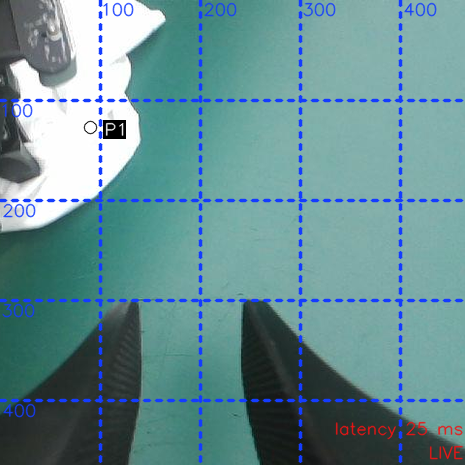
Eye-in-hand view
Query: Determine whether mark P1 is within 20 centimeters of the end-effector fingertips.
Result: No
